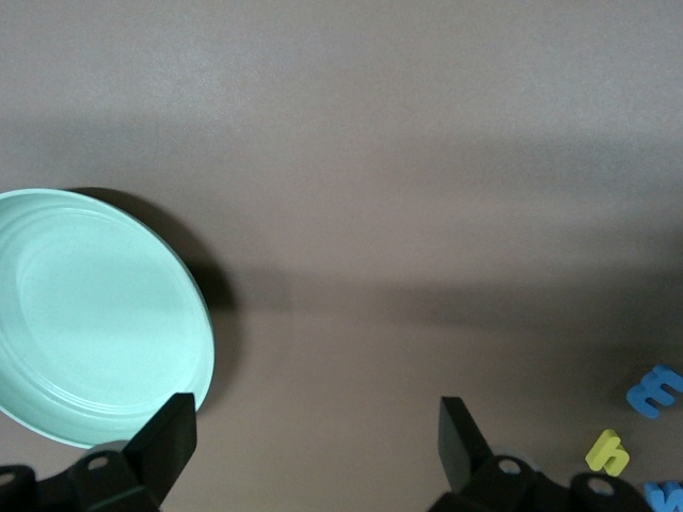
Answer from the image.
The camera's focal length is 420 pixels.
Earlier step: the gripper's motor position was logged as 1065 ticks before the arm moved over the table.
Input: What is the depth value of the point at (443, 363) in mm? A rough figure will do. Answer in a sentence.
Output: Relative to the camera, the point at (443, 363) sits at a depth of 298 millimetres.
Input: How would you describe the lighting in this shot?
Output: Dim and uneven, with soft shadows
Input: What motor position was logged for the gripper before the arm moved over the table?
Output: 1065 ticks
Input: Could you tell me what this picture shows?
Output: A pale mint-green plate sits at the left on a plain greyish-brown surface, with small blue and yellow letter-shaped pieces at the lower right and two black gripper fingers at the bottom edge.
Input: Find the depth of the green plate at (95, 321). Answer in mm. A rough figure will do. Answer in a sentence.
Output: Relative to the camera, the green plate at (95, 321) sits at a depth of 306 millimetres.
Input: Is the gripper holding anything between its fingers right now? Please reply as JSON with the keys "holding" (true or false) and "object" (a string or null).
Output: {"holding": false, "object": null}
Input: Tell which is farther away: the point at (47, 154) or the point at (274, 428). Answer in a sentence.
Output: Ranking the point at (47, 154) and the point at (274, 428) by depth, the farther comes out as the point at (274, 428).
